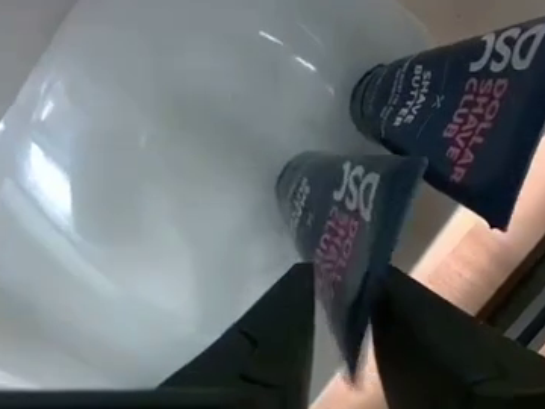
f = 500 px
How far ahead of the fingertips, along the gripper's axis, is the blue packet at <453, 105>?
[A] 7 millimetres
[B] 13 millimetres
[C] 53 millimetres
[D] 27 millimetres
[D] 27 millimetres
Before approaching the blue packet at <453, 105>, how far must I move horizontally and vertically to be lined up?
[A] left: 26 millimetres, down: 36 millimetres
[B] right: 26 millimetres, down: 36 millimetres
[C] right: 26 millimetres, up: 36 millimetres
[D] left: 26 millimetres, up: 36 millimetres
[C] right: 26 millimetres, up: 36 millimetres
